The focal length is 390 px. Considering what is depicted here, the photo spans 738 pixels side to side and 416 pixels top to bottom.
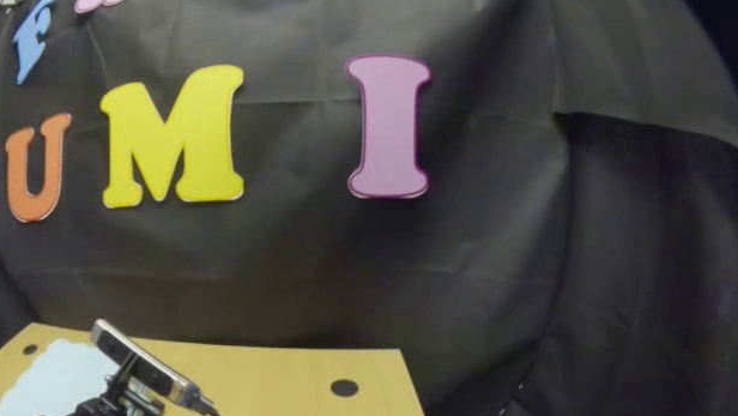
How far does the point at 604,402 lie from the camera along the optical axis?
28.62 inches

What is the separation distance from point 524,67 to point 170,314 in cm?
106.1

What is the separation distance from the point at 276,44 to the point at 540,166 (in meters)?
0.648

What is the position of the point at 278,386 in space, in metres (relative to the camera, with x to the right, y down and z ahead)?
(-0.176, 0.395, 0.688)

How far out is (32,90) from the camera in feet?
2.222

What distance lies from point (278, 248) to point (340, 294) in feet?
0.579

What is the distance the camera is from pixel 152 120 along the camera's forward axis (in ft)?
2.392

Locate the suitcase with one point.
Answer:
(47, 398)

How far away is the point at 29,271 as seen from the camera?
0.712 meters

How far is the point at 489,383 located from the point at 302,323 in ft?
1.806

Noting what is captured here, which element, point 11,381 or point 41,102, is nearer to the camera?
point 11,381

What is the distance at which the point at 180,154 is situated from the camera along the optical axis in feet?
2.449

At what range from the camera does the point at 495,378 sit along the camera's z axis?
937 millimetres

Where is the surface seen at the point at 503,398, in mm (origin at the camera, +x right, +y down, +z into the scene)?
(409, 578, 954)

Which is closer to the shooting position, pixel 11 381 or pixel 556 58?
pixel 11 381

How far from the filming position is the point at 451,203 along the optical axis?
848 millimetres

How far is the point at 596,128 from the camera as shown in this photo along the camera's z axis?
2.719 feet
